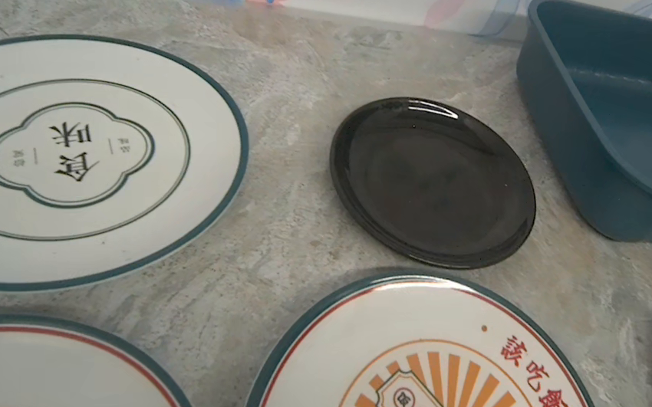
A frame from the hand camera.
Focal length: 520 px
Query: From the camera's point of view, is the spot at pixel (518, 241) more than 50 cm away?
a) No
b) Yes
Result: a
Query: I'd like the distance from the camera to the spot at pixel (393, 166).
a) 76.5 cm
b) 17.4 cm
c) 160.7 cm
d) 36.4 cm
Result: d
Query: From the camera's point of view, is the spot at pixel (59, 317) more than 10 cm away?
a) No
b) Yes
Result: b
Query: Does the spot at pixel (389, 135) appear closer to the camera than the spot at pixel (440, 373) in this picture?
a) Yes
b) No
Result: b
Query: Could you estimate how far the spot at pixel (458, 357) is from the camera?
a) 28.7 cm
b) 14.1 cm
Result: a
